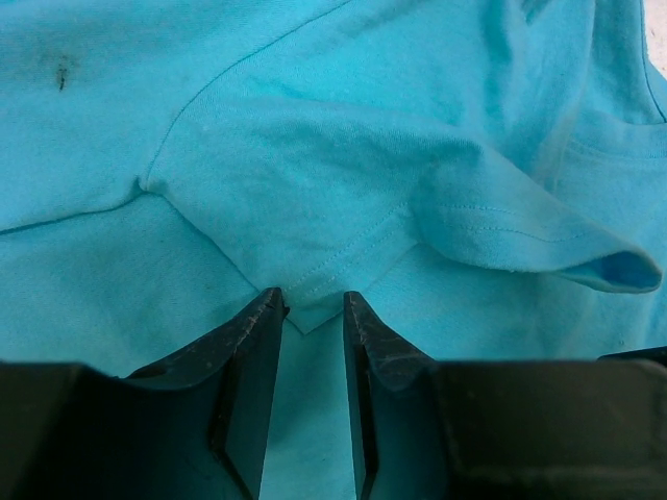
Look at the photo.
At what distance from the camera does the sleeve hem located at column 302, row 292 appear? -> 148 mm.
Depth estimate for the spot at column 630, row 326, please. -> 194 mm.
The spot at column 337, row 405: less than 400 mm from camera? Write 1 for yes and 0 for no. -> 1
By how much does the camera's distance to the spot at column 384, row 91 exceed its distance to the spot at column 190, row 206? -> 22 mm.
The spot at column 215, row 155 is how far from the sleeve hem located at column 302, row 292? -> 55 mm.
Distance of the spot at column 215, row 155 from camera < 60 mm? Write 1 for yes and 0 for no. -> 0
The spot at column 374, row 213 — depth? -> 150 mm.
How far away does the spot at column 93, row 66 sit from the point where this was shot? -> 126 mm.
